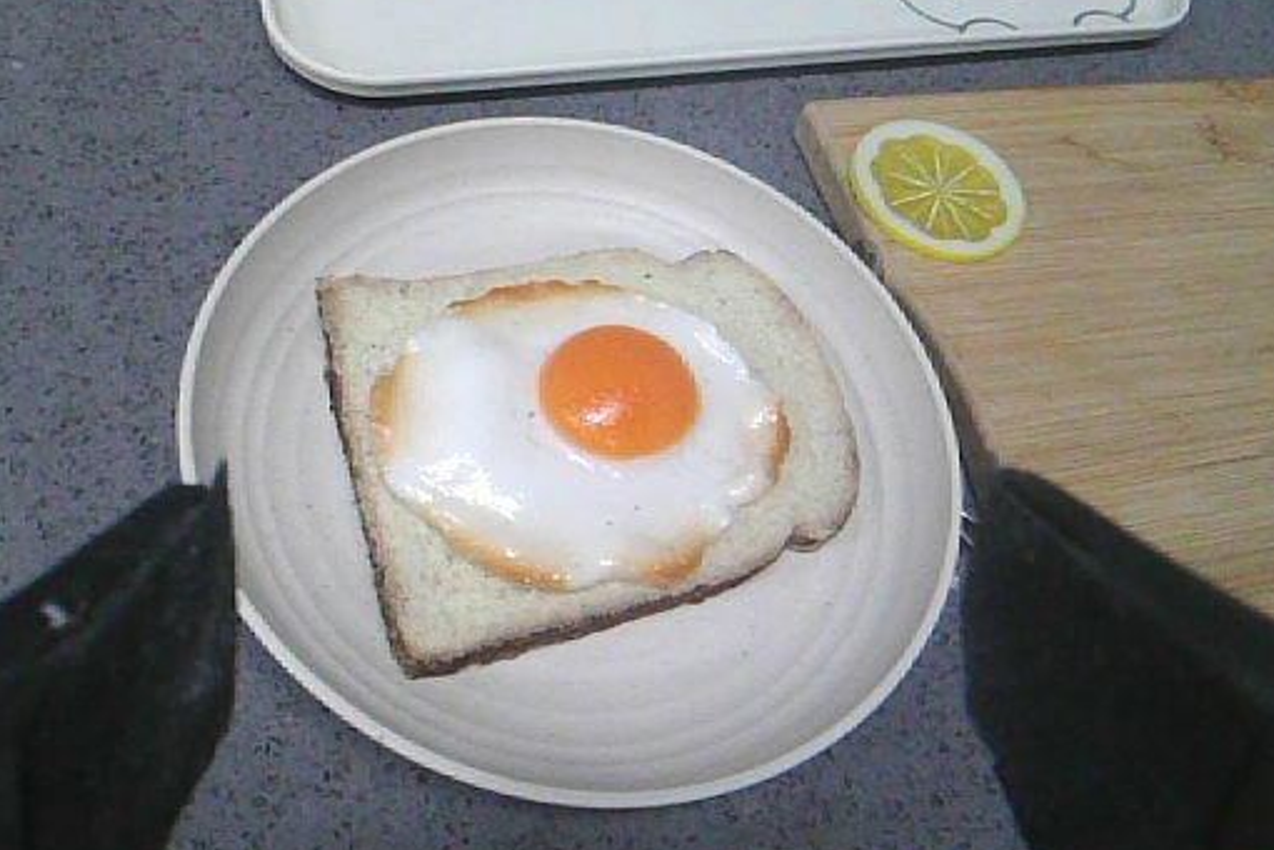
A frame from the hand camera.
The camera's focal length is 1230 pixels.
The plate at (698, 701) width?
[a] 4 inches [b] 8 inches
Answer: b
